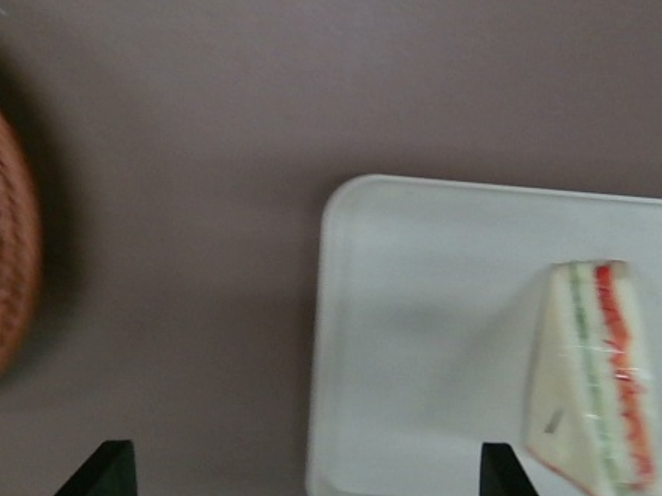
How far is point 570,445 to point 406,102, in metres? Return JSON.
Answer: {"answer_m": 0.231}
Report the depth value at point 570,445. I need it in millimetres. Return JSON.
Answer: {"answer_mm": 343}
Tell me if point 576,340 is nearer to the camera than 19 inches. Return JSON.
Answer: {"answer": true}
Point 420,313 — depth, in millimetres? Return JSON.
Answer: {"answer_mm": 397}
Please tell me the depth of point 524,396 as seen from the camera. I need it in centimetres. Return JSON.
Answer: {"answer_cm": 41.0}
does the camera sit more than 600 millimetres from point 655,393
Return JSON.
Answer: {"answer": false}
